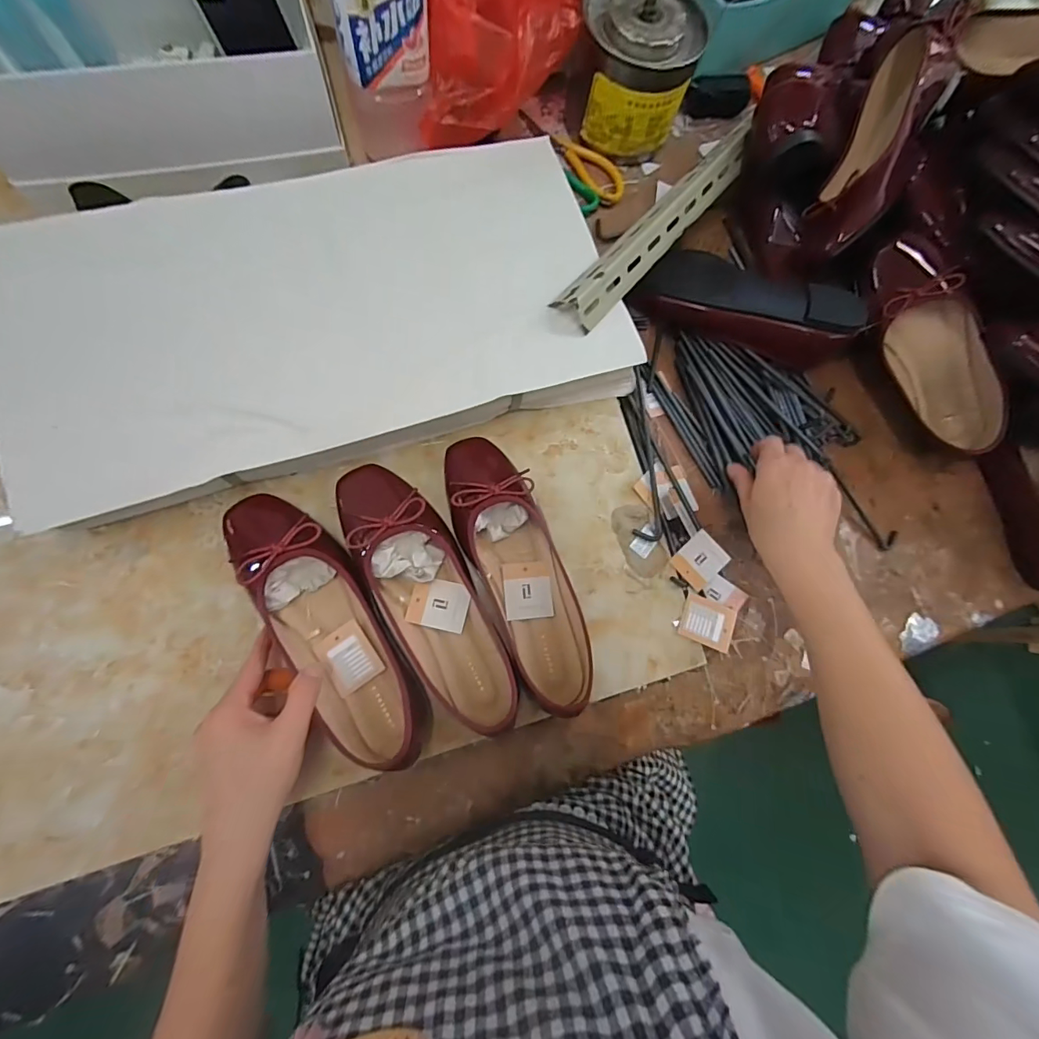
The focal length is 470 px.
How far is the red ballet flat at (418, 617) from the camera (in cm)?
39.2
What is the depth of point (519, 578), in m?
0.387
